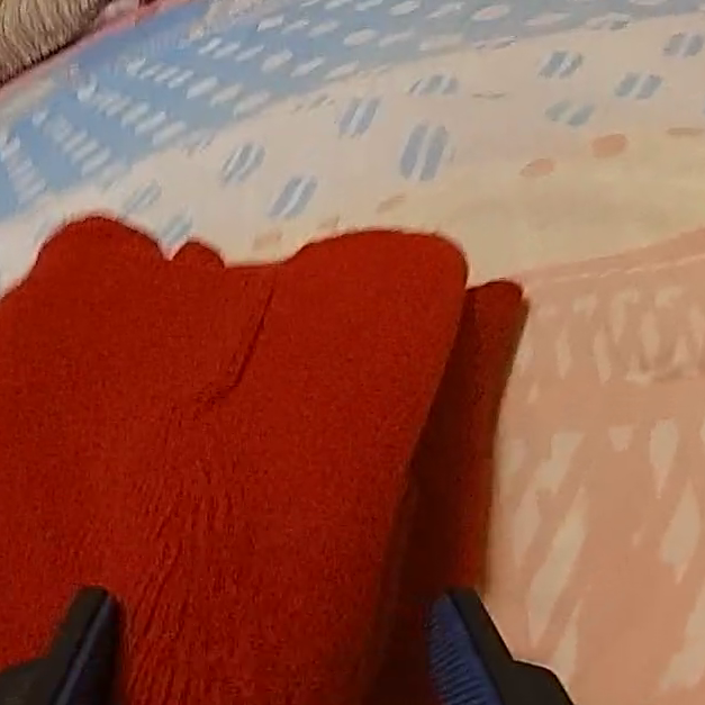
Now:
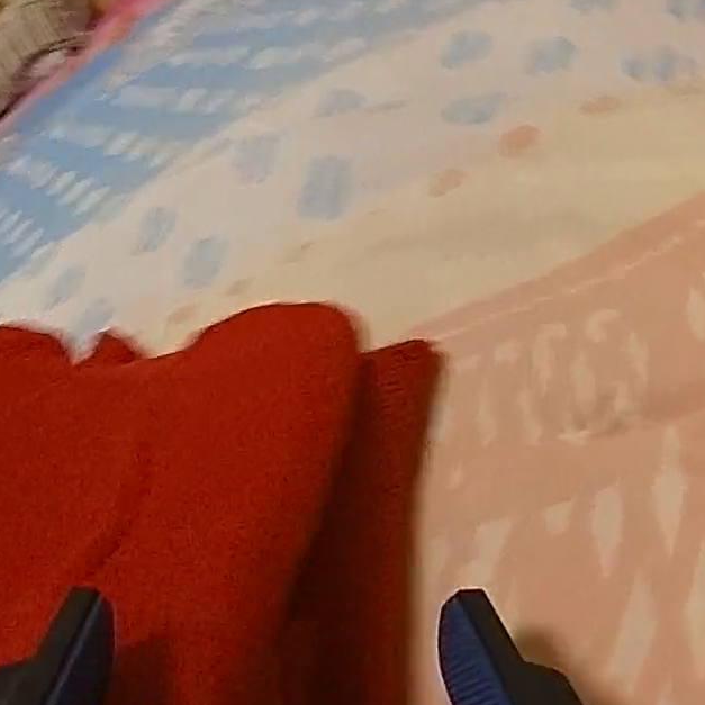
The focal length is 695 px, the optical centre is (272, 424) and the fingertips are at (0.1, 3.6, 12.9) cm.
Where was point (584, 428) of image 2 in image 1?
[648, 372]
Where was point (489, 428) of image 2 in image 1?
[566, 362]
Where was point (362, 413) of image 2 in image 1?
[462, 332]
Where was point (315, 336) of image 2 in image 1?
[428, 262]
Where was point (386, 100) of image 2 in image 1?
[482, 91]
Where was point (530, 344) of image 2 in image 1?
[606, 302]
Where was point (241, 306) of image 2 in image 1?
[347, 230]
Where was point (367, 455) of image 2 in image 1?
[463, 367]
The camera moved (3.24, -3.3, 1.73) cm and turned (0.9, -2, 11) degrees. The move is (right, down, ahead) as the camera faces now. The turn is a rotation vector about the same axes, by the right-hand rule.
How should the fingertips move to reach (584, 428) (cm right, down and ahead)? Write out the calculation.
Same point in image 1: (648, 372)
Lens distortion: too large to triangulate
Depth ≈ 15.1 cm
Right of the camera ≈ 7.3 cm
Down from the camera ≈ 0.1 cm
From the fingertips = (right, down, depth) - fingertips = (7.3, 0.1, 15.1) - (0.1, 3.6, 12.9) = (7.2, -3.5, 2.2) cm
Between the fingers? no
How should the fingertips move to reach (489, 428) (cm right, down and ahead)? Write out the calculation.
Same point in image 1: (566, 362)
Lens distortion: too large to triangulate
Depth ≈ 16.9 cm
Right of the camera ≈ 5.5 cm
Down from the camera ≈ 0.1 cm
From the fingertips = (right, down, depth) - fingertips = (5.5, 0.1, 16.9) - (0.1, 3.6, 12.9) = (5.4, -3.5, 4.0) cm
Between the fingers? no
